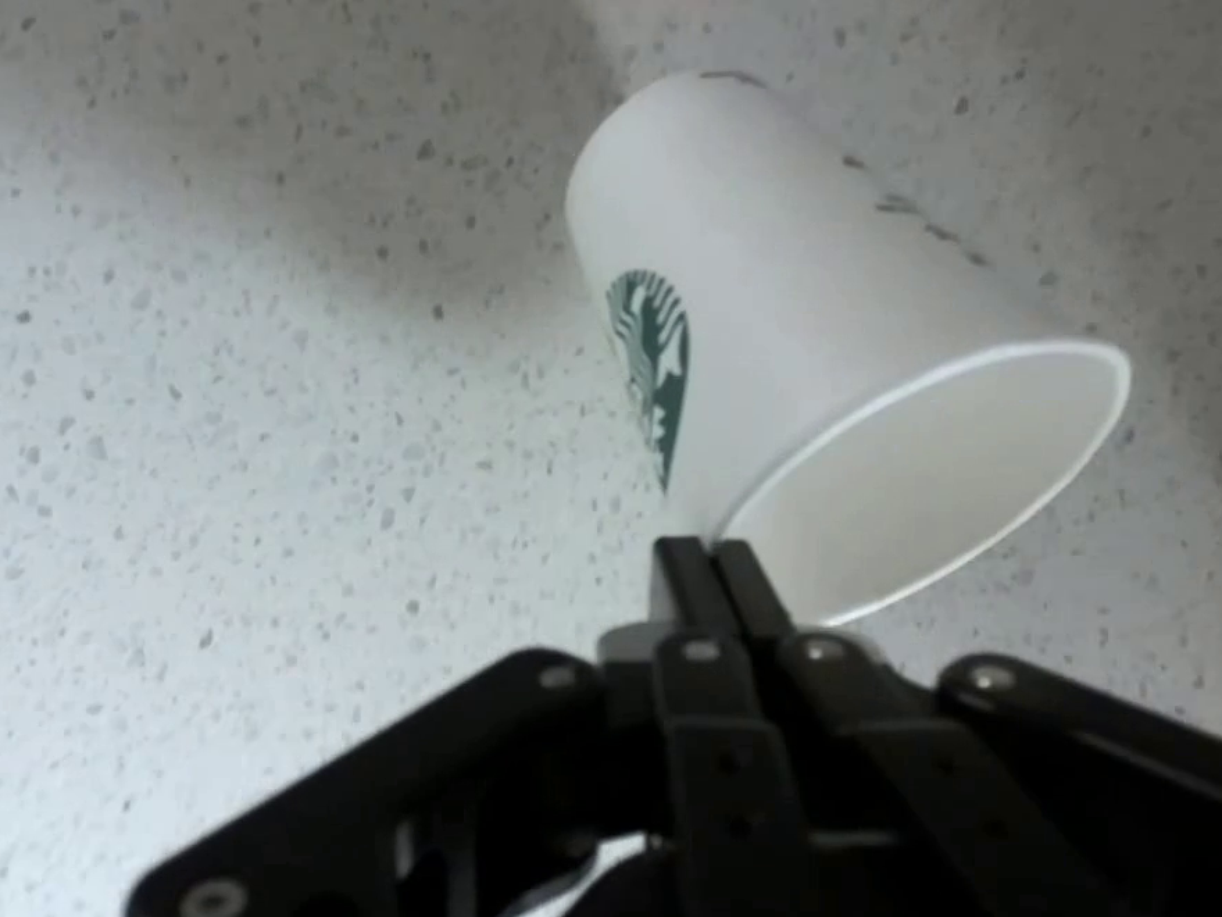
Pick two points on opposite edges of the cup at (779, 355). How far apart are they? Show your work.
Physical size ~ 10.9 cm
Opposite edges: (566, 196), (1012, 530)
Apparent size = sqrt((1012 - 566)**2 + (530 - 196)**2) = 557 px
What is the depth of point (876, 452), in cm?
20.1
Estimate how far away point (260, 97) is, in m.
0.25
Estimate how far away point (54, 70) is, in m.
0.24
